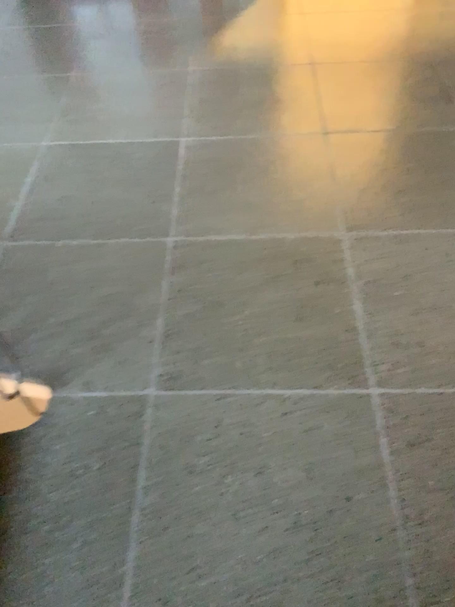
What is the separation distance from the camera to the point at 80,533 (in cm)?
132

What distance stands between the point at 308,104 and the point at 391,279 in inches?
48.9

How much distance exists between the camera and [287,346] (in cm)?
167

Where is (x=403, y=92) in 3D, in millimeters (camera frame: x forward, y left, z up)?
(2652, -922, 1070)

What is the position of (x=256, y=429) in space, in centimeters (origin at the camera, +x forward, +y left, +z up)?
(148, -9, -39)

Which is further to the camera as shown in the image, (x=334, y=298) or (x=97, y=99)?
(x=97, y=99)

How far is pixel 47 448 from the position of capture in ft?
4.83

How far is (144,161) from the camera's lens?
2.38 meters

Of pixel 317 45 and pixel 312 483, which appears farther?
pixel 317 45

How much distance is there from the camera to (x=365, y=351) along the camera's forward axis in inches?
64.3

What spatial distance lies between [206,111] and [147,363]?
1539 millimetres

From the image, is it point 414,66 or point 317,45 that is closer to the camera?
point 414,66

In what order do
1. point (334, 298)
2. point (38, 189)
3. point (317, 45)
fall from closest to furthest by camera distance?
point (334, 298) → point (38, 189) → point (317, 45)

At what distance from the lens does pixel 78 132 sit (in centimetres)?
257

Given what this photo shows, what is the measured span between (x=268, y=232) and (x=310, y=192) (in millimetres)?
309

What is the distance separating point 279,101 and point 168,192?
2.92 feet

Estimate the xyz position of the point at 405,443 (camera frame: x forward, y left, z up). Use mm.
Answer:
(1424, -502, -410)

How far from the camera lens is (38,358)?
1700mm

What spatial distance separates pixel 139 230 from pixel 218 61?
4.77 feet

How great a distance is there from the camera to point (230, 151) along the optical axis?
7.83 feet

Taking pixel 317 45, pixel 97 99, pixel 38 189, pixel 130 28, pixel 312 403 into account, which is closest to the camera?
pixel 312 403

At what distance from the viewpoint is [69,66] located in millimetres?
3035

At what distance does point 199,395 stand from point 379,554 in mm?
647
